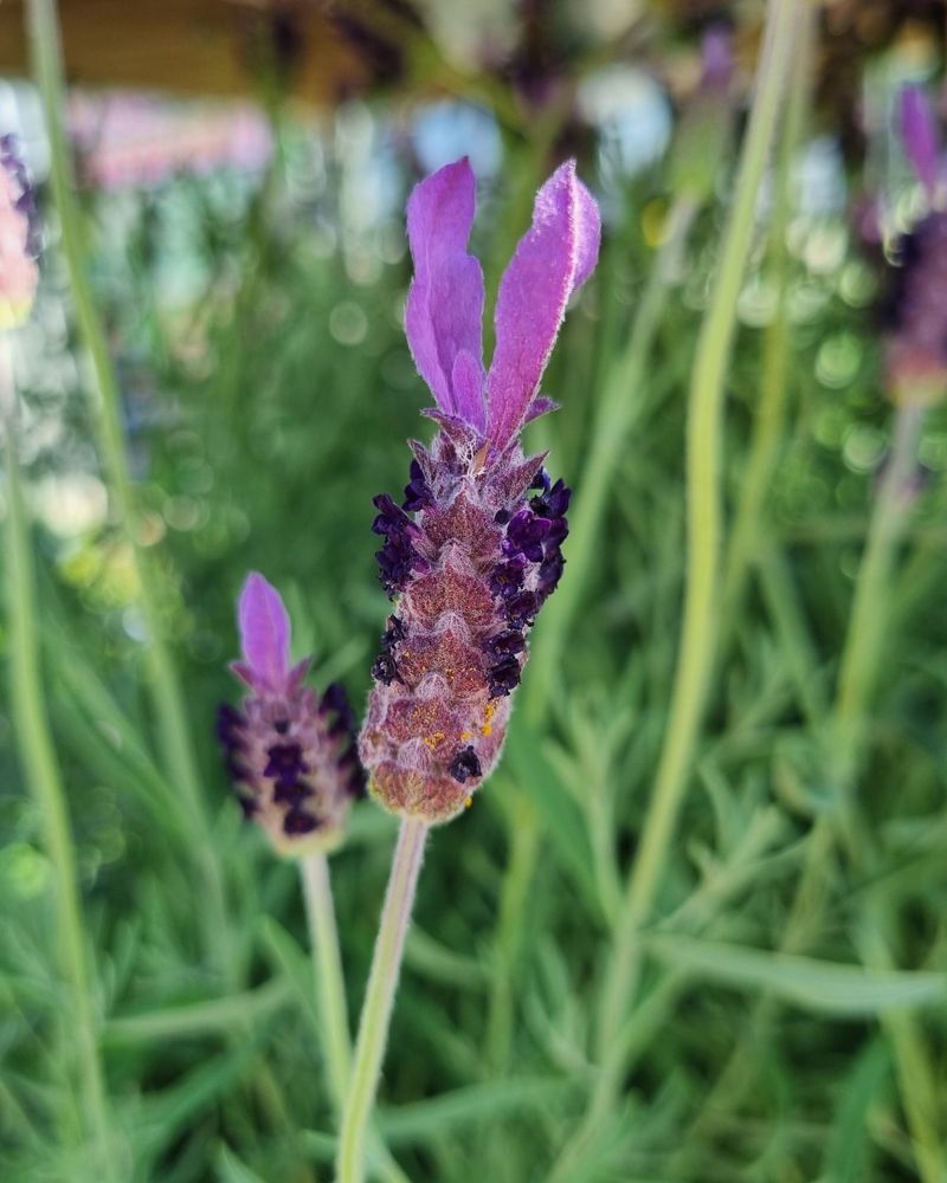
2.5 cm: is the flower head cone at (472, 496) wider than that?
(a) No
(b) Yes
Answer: (a)
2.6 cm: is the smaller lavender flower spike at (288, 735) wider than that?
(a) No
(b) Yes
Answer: (a)
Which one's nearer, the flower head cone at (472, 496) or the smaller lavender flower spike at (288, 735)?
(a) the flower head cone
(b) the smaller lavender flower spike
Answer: (a)
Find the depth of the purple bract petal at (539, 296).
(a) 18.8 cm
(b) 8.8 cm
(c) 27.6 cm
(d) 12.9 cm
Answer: (d)
